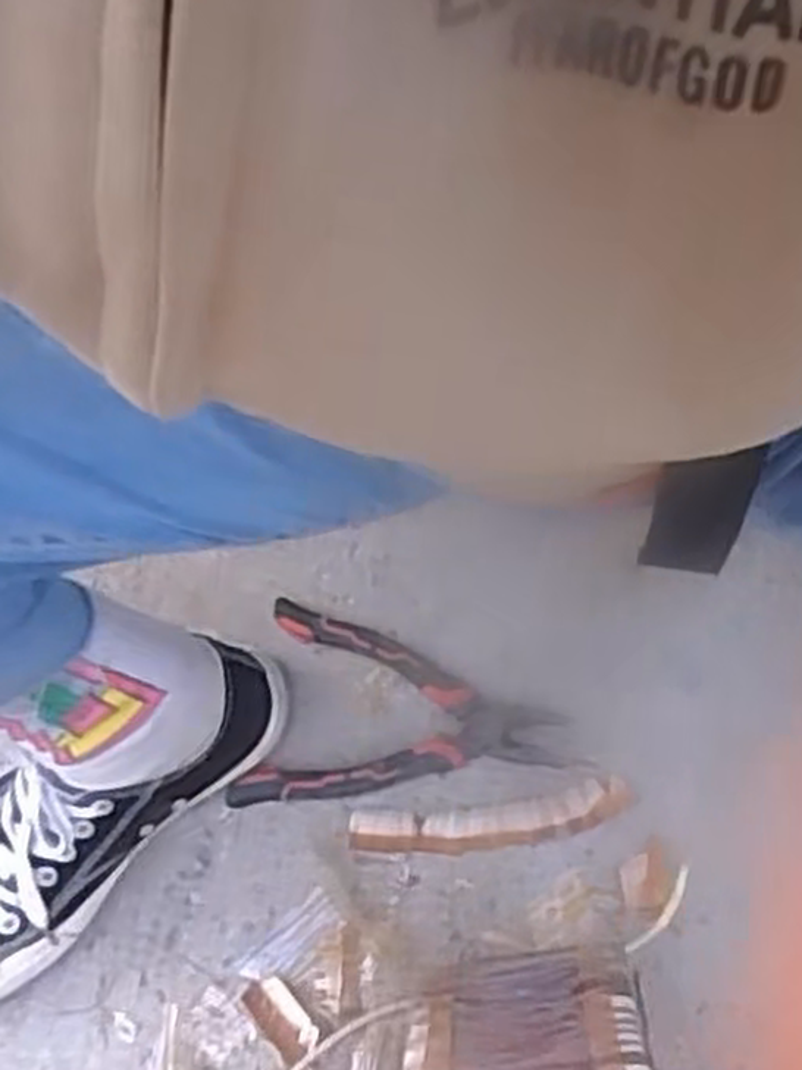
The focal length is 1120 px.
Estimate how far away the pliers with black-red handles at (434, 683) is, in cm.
64.6
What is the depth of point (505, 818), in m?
0.63
